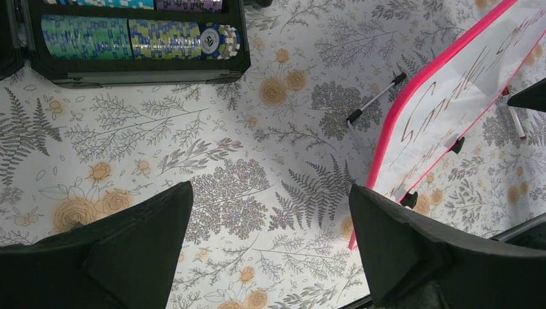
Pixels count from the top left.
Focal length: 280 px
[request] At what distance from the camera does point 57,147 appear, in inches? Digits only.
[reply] 11.8
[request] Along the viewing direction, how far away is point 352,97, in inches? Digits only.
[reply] 17.1
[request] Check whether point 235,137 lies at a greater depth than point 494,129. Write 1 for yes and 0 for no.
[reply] 0
